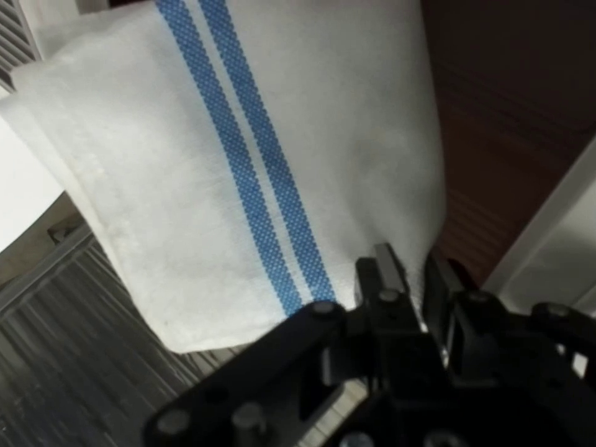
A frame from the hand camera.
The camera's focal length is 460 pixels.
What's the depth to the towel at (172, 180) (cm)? 18.4
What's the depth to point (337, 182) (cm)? 17.4
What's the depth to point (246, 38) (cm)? 16.5
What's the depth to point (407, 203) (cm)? 17.1
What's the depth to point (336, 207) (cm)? 17.6
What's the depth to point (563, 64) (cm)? 35.0
